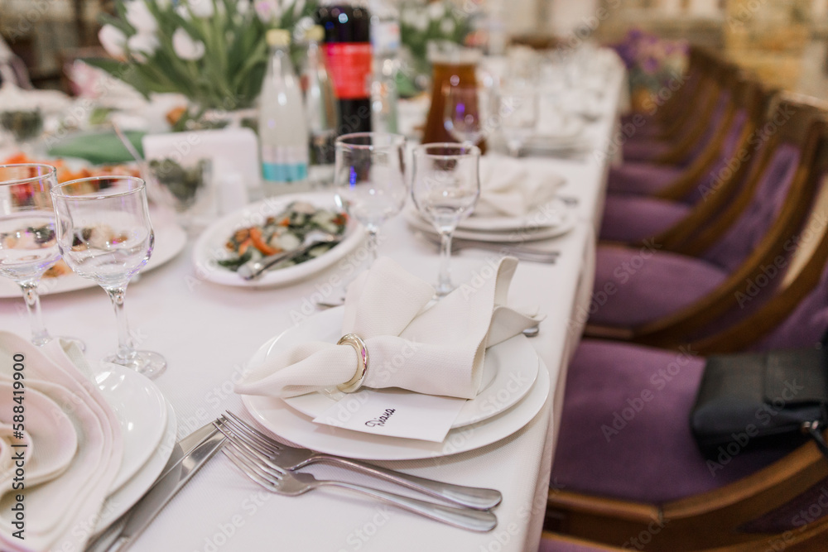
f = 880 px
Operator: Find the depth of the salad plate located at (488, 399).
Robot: Roughly 65.5 cm from the viewpoint.
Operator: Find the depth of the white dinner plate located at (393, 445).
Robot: Roughly 62.0 cm from the viewpoint.
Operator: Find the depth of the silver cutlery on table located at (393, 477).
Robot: Roughly 60.0 cm from the viewpoint.
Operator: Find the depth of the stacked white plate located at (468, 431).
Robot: Roughly 63.5 cm from the viewpoint.
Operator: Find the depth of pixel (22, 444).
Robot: Roughly 57.6 cm from the viewpoint.
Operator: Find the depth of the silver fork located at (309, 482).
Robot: Roughly 60.5 cm from the viewpoint.
